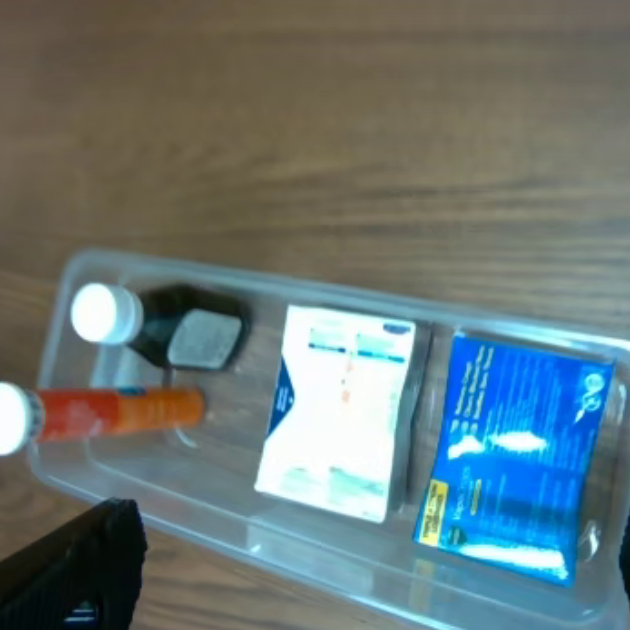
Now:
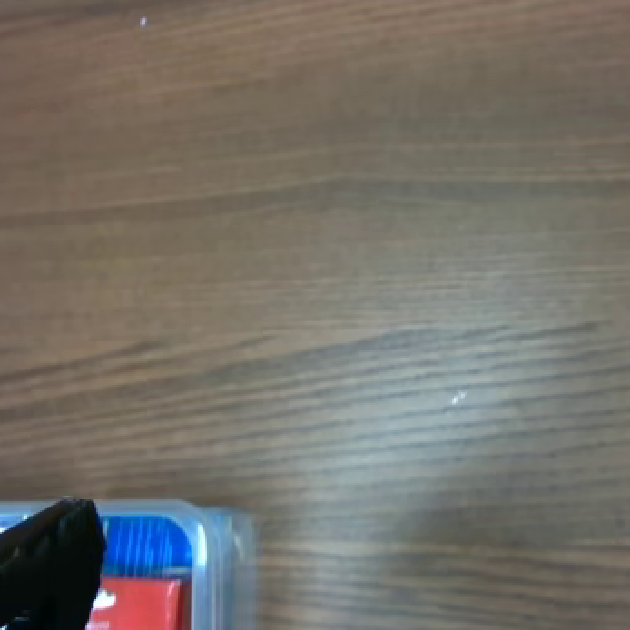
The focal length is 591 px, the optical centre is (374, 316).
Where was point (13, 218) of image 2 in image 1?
[400, 31]
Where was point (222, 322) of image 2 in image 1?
[624, 168]
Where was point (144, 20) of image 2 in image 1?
out of view
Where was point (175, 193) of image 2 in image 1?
[586, 16]
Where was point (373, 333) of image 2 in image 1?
out of view
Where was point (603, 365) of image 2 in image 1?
out of view
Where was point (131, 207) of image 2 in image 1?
[532, 29]
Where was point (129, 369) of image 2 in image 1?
[510, 204]
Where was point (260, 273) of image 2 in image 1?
out of view
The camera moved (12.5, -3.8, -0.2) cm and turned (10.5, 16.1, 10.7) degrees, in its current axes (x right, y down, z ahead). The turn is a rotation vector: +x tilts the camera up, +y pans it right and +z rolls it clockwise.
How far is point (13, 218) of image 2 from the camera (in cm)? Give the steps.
Same point in image 1: (400, 31)
Lens distortion: small
With the camera's turn undone = (400, 31) rotated by (-10.5, -16.1, -10.7) degrees = (193, 162)
Disparity in x = 193 - 13 = 180 px
Pixels from centre = 193 - 374 = -181 px
Depth = (focal length × move right - pixels from centre × move ahead) / disparity = (591 × 12.5 - (-181) × (-0.2)) / 180 = (7387.5 - 36.2) / 180 = 7351.3 / 180 = 40.8 cm
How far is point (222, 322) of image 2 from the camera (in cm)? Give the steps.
Same point in image 1: (624, 168)
Lens distortion: small
With the camera's turn undone = (624, 168) rotated by (-10.5, -16.1, -10.7) degrees = (422, 261)
Disparity in x = 422 - 222 = 200 px
Pixels from centre = 422 - 374 = 48 px
Depth = (focal length × move right - pixels from centre × move ahead) / disparity = (591 × 12.5 - 48 × (-0.2)) / 200 = (7387.5 - (-9.6)) / 200 = 7397.1 / 200 = 37.0 cm
